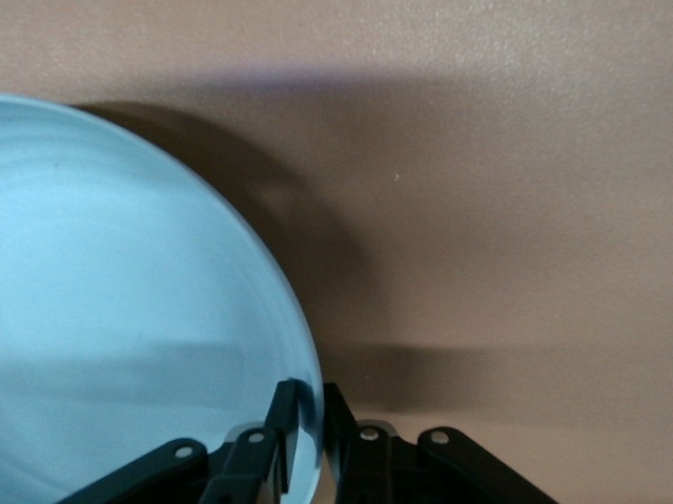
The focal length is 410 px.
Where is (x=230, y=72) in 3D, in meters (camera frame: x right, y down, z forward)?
(-0.034, -0.057, 0.127)

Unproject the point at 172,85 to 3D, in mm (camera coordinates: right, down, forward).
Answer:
(-54, -54, 130)

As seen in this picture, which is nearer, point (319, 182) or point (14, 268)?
point (319, 182)

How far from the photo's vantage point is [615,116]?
11.9 centimetres

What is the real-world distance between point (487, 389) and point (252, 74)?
0.141m

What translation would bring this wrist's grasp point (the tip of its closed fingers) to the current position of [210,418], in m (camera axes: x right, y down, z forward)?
(-0.043, 0.009, 0.005)

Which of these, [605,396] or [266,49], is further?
[605,396]

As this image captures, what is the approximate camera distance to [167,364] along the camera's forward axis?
16.5cm

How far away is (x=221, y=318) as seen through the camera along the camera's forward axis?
0.155 metres

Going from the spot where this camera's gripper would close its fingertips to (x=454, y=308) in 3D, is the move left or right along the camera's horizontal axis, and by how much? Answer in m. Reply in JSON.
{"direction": "right", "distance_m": 0.053}

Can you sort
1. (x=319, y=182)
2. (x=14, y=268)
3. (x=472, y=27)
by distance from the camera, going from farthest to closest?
(x=14, y=268), (x=319, y=182), (x=472, y=27)

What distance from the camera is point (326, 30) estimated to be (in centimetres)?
12.0

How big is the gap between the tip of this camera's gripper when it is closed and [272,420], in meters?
0.038

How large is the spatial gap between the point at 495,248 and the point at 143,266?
5.02 inches

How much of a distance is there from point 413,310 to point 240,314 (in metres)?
0.065

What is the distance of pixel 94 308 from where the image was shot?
161mm

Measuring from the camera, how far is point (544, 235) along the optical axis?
0.134 metres

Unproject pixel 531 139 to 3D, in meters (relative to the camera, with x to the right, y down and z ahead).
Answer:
(0.059, -0.035, 0.124)

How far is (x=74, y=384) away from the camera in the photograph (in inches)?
6.79

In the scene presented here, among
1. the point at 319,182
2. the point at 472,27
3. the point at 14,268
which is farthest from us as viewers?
the point at 14,268

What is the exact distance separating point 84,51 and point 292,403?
5.34 inches

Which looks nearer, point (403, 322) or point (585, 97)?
point (585, 97)

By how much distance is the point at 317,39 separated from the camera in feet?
0.396

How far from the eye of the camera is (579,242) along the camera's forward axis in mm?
133

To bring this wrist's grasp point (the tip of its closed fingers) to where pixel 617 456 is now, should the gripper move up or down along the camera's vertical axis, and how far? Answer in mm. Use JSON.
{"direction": "down", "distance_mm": 22}

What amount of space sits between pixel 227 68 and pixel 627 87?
11.9cm

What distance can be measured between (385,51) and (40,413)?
0.667 ft
